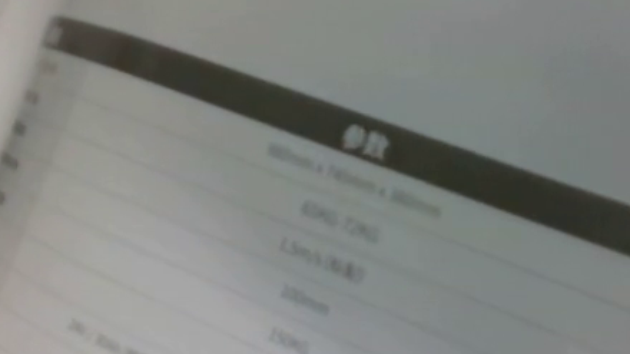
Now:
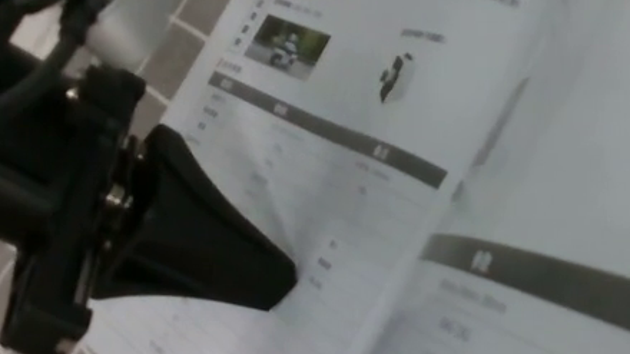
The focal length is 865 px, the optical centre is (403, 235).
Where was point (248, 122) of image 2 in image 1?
out of view
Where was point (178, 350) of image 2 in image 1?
out of view
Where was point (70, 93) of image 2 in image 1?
out of view
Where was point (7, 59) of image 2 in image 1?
out of view
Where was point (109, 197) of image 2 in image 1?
out of view
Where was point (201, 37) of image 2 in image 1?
out of view
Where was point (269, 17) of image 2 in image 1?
out of view
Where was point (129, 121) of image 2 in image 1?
out of view
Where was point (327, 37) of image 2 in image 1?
out of view
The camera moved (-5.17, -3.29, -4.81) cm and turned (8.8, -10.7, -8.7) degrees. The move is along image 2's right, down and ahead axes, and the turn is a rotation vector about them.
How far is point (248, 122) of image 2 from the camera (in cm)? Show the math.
Match in image 1: out of view, so can't triangulate
Estimated depth ≈ 39.4 cm
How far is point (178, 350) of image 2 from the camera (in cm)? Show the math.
Match in image 1: out of view, so can't triangulate
Estimated depth ≈ 36.1 cm
